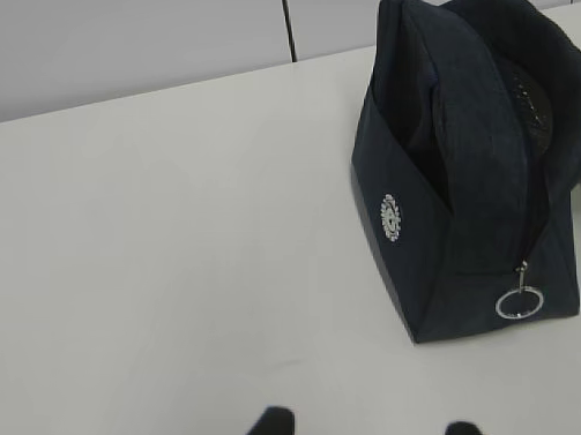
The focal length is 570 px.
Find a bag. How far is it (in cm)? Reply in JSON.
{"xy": [482, 122], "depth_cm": 28.9}
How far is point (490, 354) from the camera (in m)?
0.360
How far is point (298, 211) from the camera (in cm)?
45.9
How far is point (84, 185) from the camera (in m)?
0.504
